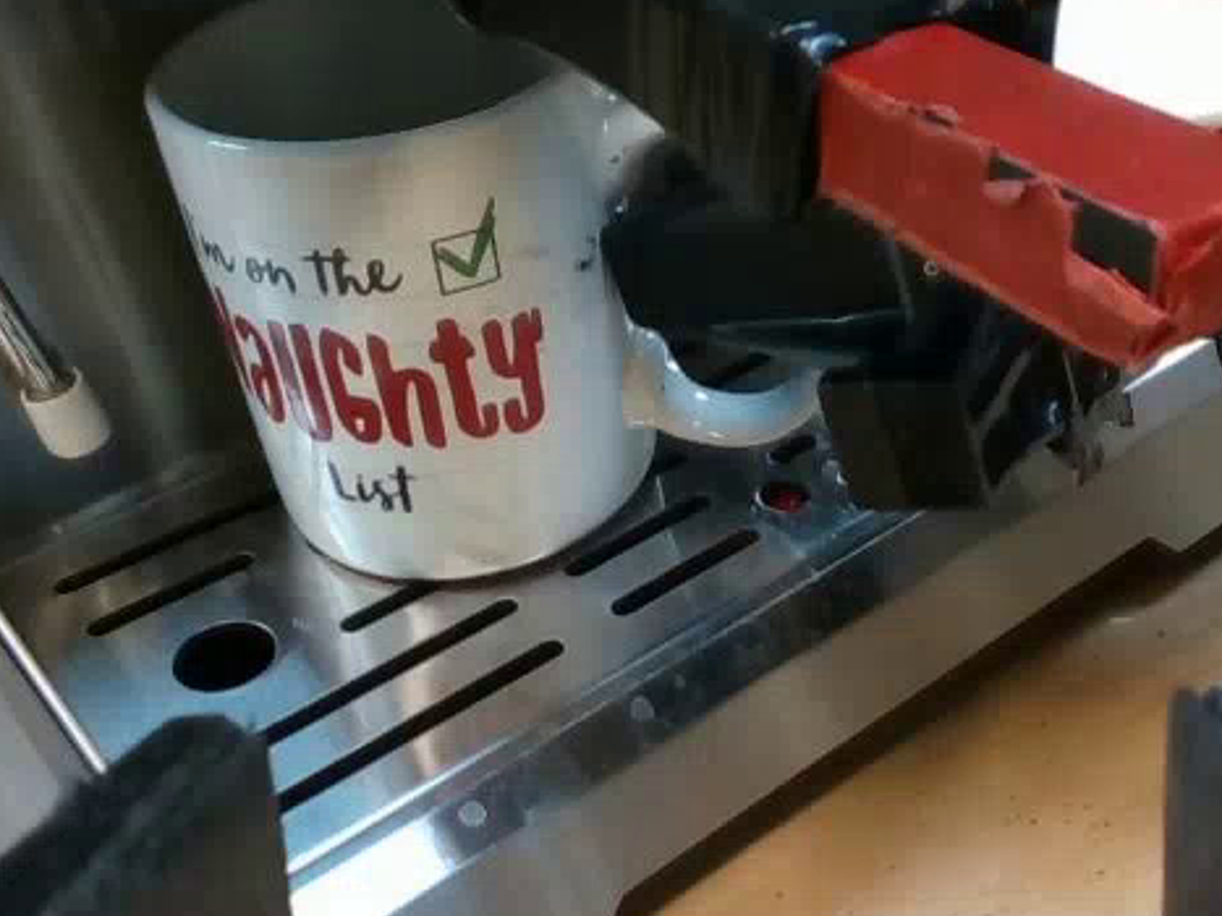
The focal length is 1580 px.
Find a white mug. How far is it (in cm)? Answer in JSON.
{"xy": [393, 179], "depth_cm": 25.3}
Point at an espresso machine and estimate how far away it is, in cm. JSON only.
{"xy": [69, 561], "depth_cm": 32.2}
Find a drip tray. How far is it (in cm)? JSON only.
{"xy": [383, 689], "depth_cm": 29.3}
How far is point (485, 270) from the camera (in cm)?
26.3
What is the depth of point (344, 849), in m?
0.266
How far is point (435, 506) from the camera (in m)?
0.293
